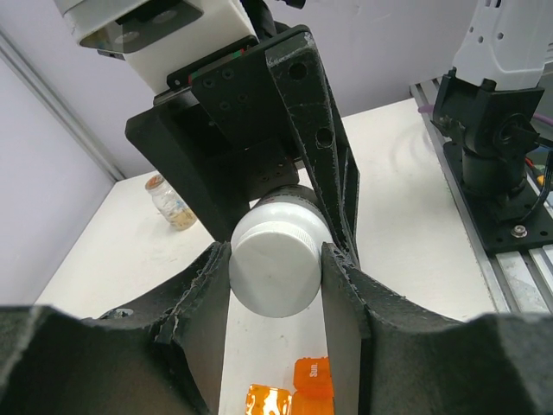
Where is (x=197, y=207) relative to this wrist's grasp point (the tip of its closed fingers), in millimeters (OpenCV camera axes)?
(-43, -20, 32)

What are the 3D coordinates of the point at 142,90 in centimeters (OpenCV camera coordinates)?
(-28.3, -25.3, 70.6)

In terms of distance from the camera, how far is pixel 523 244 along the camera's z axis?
342mm

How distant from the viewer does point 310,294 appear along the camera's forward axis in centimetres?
13.9

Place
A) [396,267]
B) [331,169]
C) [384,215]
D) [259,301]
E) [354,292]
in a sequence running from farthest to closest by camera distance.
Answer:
1. [384,215]
2. [396,267]
3. [331,169]
4. [259,301]
5. [354,292]

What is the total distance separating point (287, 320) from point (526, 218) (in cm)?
28.0

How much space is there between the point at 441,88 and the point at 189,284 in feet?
1.19

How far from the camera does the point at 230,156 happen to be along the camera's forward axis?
0.645ft

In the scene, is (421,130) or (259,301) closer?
(259,301)

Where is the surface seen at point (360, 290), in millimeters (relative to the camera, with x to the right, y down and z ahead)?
(23, 21, 92)

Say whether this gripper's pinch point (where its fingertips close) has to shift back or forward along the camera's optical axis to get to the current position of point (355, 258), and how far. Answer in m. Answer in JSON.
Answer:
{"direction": "forward", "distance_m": 0.034}

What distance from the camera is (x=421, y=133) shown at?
0.53 metres

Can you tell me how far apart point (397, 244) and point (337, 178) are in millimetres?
271

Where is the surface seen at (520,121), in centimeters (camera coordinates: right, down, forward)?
(22.8, -8.4, 31.3)

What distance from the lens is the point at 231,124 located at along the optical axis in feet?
0.58

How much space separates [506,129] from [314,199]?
0.25 metres

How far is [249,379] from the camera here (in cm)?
35.5

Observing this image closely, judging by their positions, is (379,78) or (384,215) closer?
(384,215)

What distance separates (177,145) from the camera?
0.545 feet

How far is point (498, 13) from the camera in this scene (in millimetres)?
282

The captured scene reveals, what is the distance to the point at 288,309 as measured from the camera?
14.3 centimetres

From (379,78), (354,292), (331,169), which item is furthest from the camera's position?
(379,78)

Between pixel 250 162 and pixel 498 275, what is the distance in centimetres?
29.1

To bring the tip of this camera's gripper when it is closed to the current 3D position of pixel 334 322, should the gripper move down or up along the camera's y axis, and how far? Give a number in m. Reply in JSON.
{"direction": "down", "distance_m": 0.019}

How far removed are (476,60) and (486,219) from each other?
170 mm

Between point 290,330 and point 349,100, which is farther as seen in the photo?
point 349,100

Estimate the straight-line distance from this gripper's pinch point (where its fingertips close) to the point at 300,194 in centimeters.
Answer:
3.8
